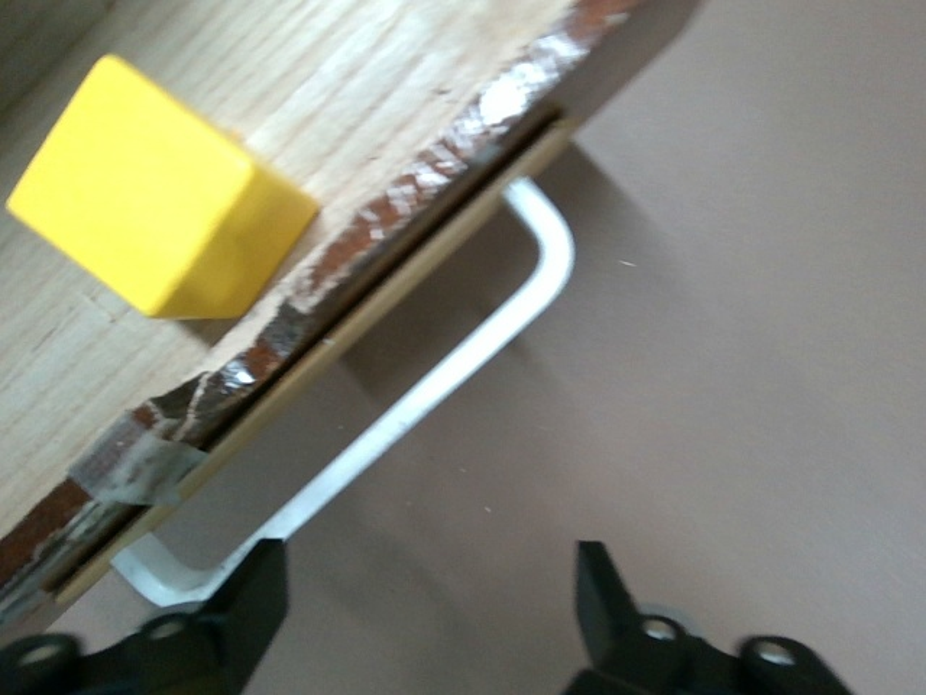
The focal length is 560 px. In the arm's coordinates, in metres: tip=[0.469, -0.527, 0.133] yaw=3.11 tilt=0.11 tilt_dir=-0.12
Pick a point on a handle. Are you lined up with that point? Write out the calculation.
Handle: pixel (433, 393)
Going straight down, the gripper lands at: (479, 446)
Error right in the image ≈ 0.001 m
Error up in the image ≈ 0.051 m
Image right, in the arm's axes = (cos(yaw), sin(yaw)) = (cos(3.11), sin(3.11)) = (-1.000, 0.032)
Image up, in the arm's axes = (-sin(yaw), cos(yaw)) = (-0.032, -1.000)
Move = error right × image right + error up × image up = 0.001 × (-1.000, 0.032) + 0.051 × (-0.032, -1.000) = (-0.003, -0.051) m
Goal = tip + move = (0.469, -0.527) + (-0.003, -0.051) = (0.466, -0.578) m
Distance to move = √((-0.003)² + (-0.051)²) = 0.051 m
Lined up (within 0.02 m)? 0.051 ≥ 0.02, so no
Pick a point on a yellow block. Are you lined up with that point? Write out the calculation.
Yellow block: pixel (159, 197)
Going straight down, the gripper lands at: (479, 446)
Error right in the image ≈ -0.064 m
Error up in the image ≈ 0.105 m
Image right, in the arm's axes = (cos(yaw), sin(yaw)) = (cos(3.11), sin(3.11)) = (-1.000, 0.032)
Image up, in the arm's axes = (-sin(yaw), cos(yaw)) = (-0.032, -1.000)
Move = error right × image right + error up × image up = -0.064 × (-1.000, 0.032) + 0.105 × (-0.032, -1.000) = (0.061, -0.107) m
Goal = tip + move = (0.469, -0.527) + (0.061, -0.107) = (0.530, -0.634) m
Distance to move = √(0.061² + (-0.107)²) = 0.123 m
Lined up (within 0.02 m)? 0.123 ≥ 0.02, so no
